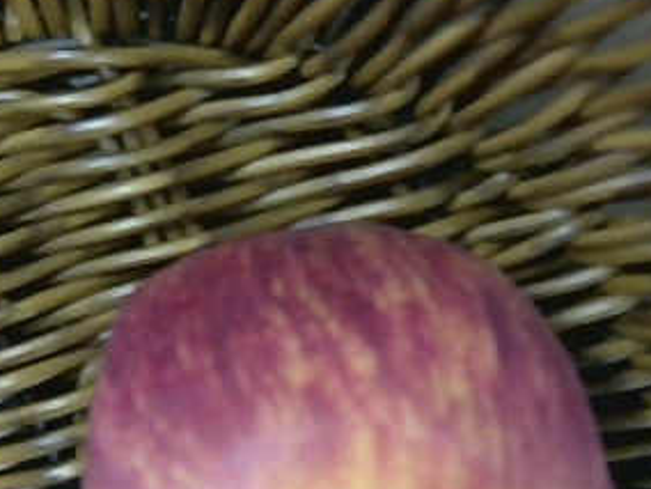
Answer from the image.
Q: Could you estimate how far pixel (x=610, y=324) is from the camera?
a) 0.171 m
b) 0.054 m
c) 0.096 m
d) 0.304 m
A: a) 0.171 m
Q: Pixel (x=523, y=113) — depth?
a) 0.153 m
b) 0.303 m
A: a) 0.153 m
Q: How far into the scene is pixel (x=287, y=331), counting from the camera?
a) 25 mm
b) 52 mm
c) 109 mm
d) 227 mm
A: c) 109 mm
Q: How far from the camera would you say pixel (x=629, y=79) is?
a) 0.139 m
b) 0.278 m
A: a) 0.139 m
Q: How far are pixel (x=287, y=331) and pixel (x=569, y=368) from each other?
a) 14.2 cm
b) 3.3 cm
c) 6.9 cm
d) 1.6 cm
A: b) 3.3 cm
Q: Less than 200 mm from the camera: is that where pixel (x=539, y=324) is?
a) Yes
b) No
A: a) Yes
